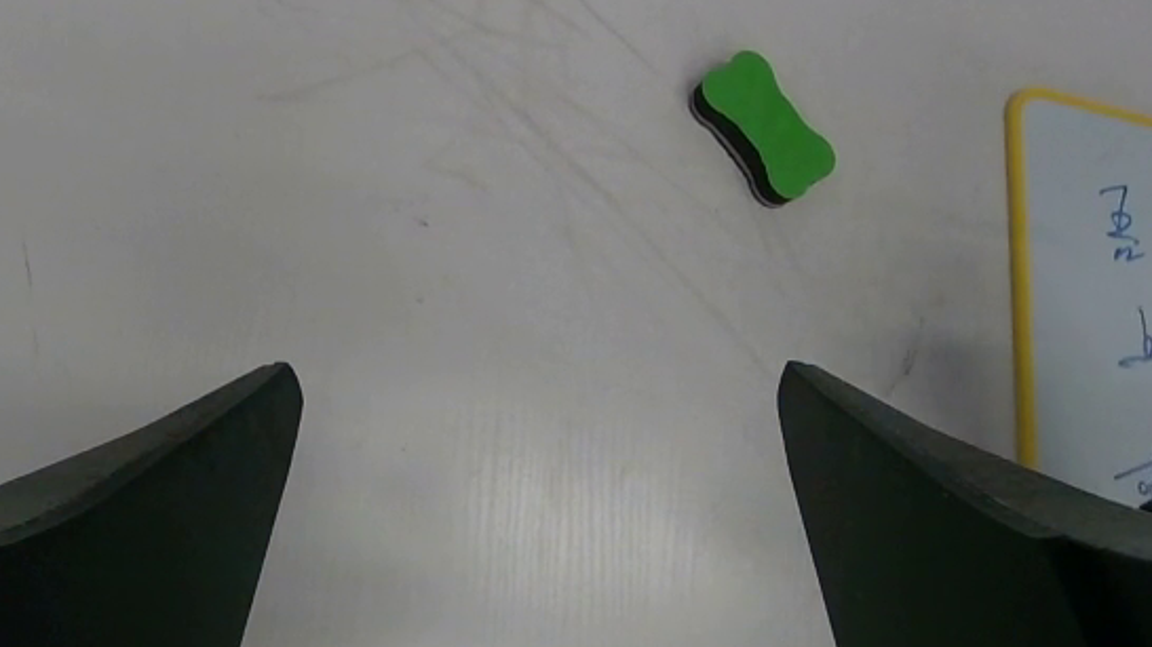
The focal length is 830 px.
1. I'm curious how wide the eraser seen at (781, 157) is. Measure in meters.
0.038
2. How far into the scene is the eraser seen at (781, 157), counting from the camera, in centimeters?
38.7
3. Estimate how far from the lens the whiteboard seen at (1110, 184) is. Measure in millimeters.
455
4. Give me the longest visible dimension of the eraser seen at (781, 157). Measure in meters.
0.069
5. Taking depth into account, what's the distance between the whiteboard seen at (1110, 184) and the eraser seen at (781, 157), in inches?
8.5
